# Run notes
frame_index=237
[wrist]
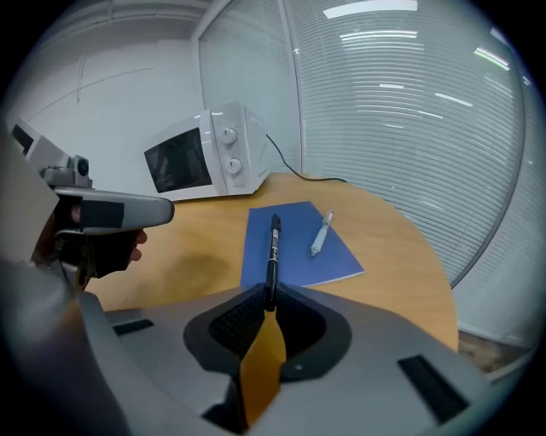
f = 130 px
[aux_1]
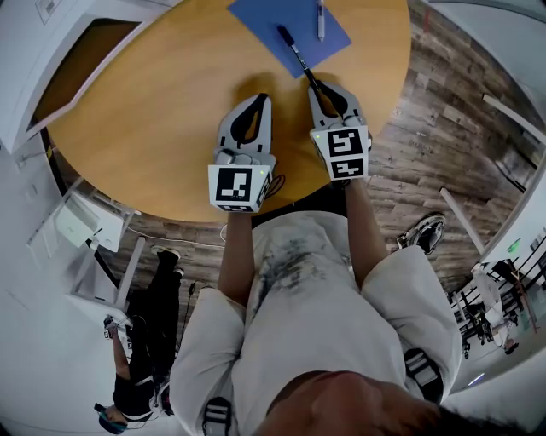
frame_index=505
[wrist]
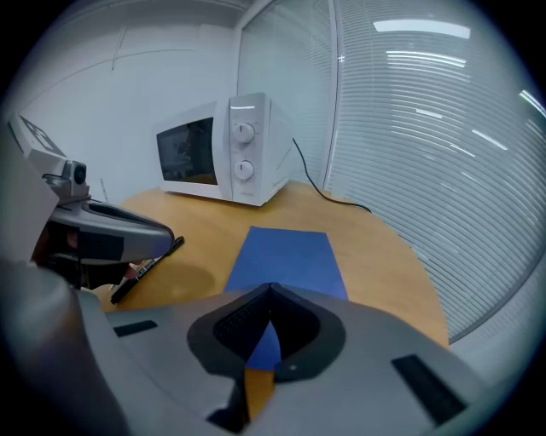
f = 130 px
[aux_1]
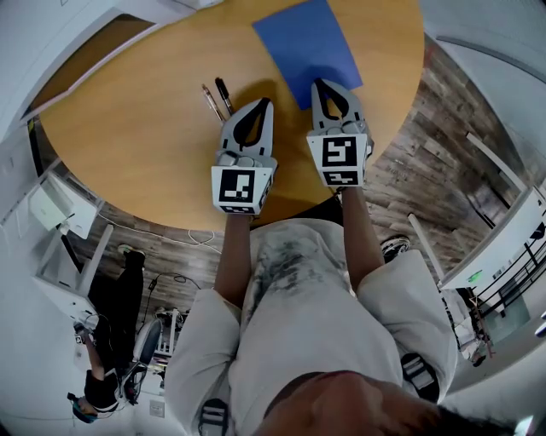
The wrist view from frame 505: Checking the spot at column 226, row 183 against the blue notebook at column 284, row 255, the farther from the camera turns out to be the spot at column 226, row 183.
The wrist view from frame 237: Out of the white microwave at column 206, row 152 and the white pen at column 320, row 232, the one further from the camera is the white microwave.
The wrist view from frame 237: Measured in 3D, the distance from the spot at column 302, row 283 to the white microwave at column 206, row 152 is 13.7 in.
